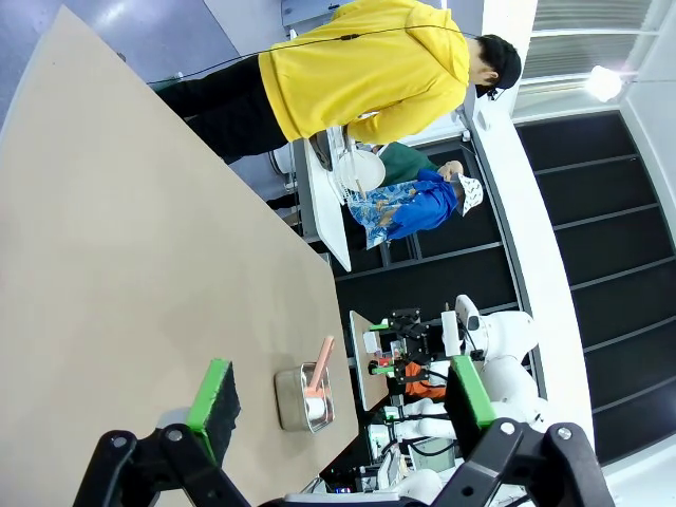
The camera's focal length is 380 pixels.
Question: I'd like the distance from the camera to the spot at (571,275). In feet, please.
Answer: 11

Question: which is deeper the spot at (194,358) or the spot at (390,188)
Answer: spot at (390,188)

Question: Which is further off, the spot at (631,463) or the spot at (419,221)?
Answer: spot at (631,463)

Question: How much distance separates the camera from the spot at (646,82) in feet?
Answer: 9

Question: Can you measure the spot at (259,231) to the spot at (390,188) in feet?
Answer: 5

